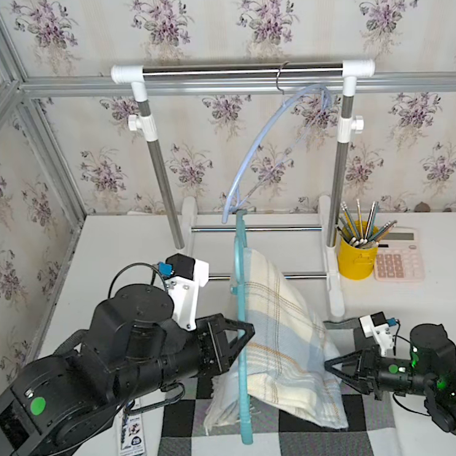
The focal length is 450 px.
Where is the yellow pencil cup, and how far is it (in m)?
(353, 262), 1.037 m
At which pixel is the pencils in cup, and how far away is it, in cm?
(358, 232), 106.5 cm
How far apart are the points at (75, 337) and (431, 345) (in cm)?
49.8
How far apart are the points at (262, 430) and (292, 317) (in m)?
0.255
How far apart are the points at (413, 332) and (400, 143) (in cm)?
58.0
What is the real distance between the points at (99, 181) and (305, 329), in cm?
74.1
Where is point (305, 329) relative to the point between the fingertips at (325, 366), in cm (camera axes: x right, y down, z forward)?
-3.9, -7.5, -4.1
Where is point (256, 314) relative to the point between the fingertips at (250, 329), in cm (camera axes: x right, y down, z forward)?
0.4, -0.7, 9.4
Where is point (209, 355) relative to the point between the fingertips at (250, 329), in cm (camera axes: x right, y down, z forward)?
-4.0, 1.3, -9.7
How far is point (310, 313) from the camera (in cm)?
81.7
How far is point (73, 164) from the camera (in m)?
1.150
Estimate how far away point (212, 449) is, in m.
0.830
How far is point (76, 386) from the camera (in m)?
0.409
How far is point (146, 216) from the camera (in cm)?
125.2
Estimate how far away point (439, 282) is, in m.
1.091
